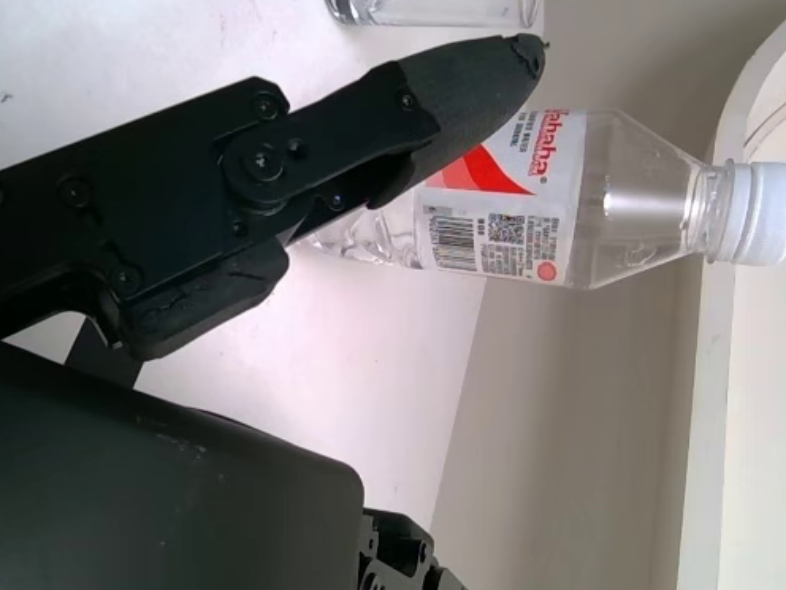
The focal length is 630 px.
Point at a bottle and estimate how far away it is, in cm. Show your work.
Pixel: (574, 199)
Edge pixels: (549, 283), (571, 111)
Span in the image = sqrt((571 - 549)^2 + (283 - 111)^2) = 173 px
True span ≈ 5.7 cm
Depth = focal length * true span / span in the image = 630 * 5.7 / 173 = 20.8 cm
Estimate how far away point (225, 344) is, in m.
0.22
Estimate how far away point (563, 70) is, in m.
0.86
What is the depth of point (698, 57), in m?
0.79
